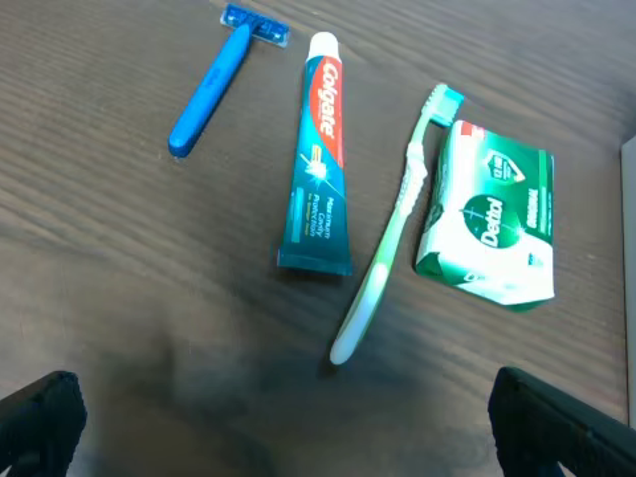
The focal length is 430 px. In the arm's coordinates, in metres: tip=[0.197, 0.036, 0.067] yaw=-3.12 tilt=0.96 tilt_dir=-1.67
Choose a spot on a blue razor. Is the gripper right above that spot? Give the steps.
Blue razor: pixel (251, 24)
Spot straight below the gripper: (237, 424)
Gap right in the picture ≈ -0.003 m
Gap up in the picture ≈ 0.219 m
Picture right, in the arm's axes = (cos(yaw), sin(yaw)) = (cos(-3.12), sin(-3.12)) = (-1.000, -0.022)
Picture up, in the arm's axes = (-sin(yaw), cos(yaw)) = (0.022, -1.000)
Move = gap right · picture right + gap up · picture up = -0.003 · (-1.000, -0.022) + 0.219 · (0.022, -1.000) = (0.008, -0.219) m
Target = tip + move = (0.197, 0.036) + (0.008, -0.219) = (0.205, -0.183) m
Distance to move = √(0.008² + (-0.219)²) = 0.219 m
Lined up (within 0.02 m)? 0.219 ≥ 0.02, so no
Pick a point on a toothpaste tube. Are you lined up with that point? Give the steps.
Toothpaste tube: pixel (316, 247)
Spot straight below the gripper: (237, 424)
Gap right in the picture ≈ 0.031 m
Gap up in the picture ≈ 0.073 m
Picture right, in the arm's axes = (cos(yaw), sin(yaw)) = (cos(-3.12), sin(-3.12)) = (-1.000, -0.022)
Picture up, in the arm's axes = (-sin(yaw), cos(yaw)) = (0.022, -1.000)
Move = gap right · picture right + gap up · picture up = 0.031 · (-1.000, -0.022) + 0.073 · (0.022, -1.000) = (-0.029, -0.074) m
Target = tip + move = (0.197, 0.036) + (-0.029, -0.074) = (0.168, -0.038) m
Distance to move = √((-0.029)² + (-0.074)²) = 0.079 m
Lined up (within 0.02 m)? 0.079 ≥ 0.02, so no
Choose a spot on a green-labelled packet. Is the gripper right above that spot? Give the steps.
Green-labelled packet: pixel (486, 244)
Spot straight below the gripper: (237, 424)
Gap right in the picture ≈ 0.103 m
Gap up in the picture ≈ 0.072 m
Picture right, in the arm's axes = (cos(yaw), sin(yaw)) = (cos(-3.12), sin(-3.12)) = (-1.000, -0.022)
Picture up, in the arm's axes = (-sin(yaw), cos(yaw)) = (0.022, -1.000)
Move = gap right · picture right + gap up · picture up = 0.103 · (-1.000, -0.022) + 0.072 · (0.022, -1.000) = (-0.101, -0.074) m
Target = tip + move = (0.197, 0.036) + (-0.101, -0.074) = (0.096, -0.038) m
Distance to move = √((-0.101)² + (-0.074)²) = 0.125 m
Lined up (within 0.02 m)? 0.125 ≥ 0.02, so no
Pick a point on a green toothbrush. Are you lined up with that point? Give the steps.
Green toothbrush: pixel (445, 100)
Spot straight below the gripper: (237, 424)
Gap right in the picture ≈ 0.114 m
Gap up in the picture ≈ 0.178 m
Picture right, in the arm's axes = (cos(yaw), sin(yaw)) = (cos(-3.12), sin(-3.12)) = (-1.000, -0.022)
Picture up, in the arm's axes = (-sin(yaw), cos(yaw)) = (0.022, -1.000)
Move = gap right · picture right + gap up · picture up = 0.114 · (-1.000, -0.022) + 0.178 · (0.022, -1.000) = (-0.110, -0.181) m
Target = tip + move = (0.197, 0.036) + (-0.110, -0.181) = (0.087, -0.145) m
Distance to move = √((-0.110)² + (-0.181)²) = 0.212 m
Lined up (within 0.02 m)? 0.212 ≥ 0.02, so no
